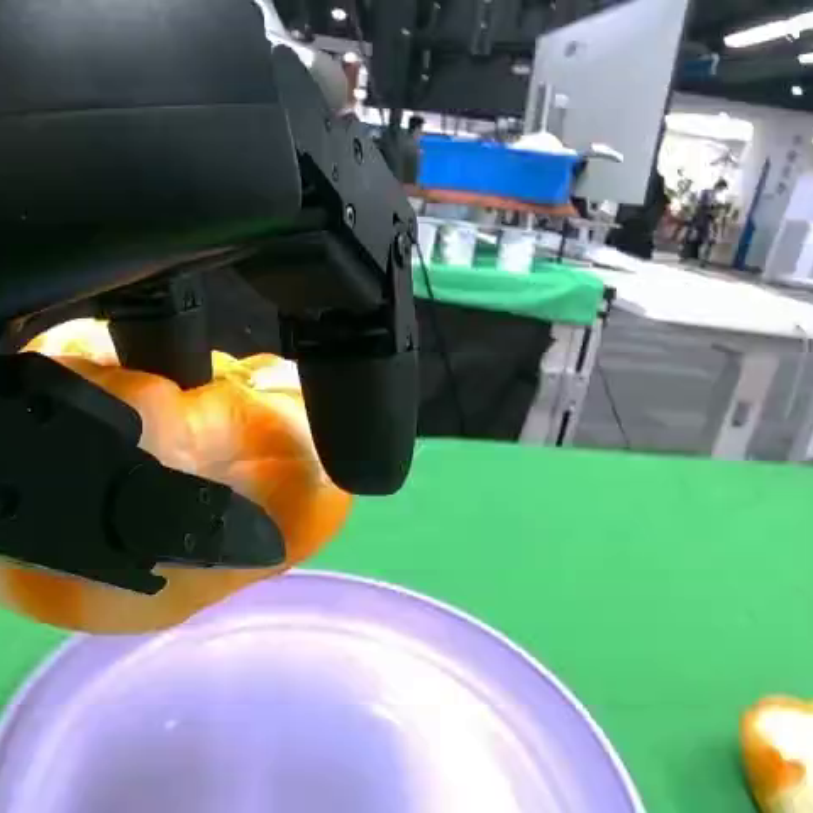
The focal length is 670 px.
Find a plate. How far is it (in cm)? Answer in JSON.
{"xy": [329, 693], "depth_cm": 25.6}
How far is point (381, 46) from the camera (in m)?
2.283
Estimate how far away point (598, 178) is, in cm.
123.8
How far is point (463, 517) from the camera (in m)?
0.415
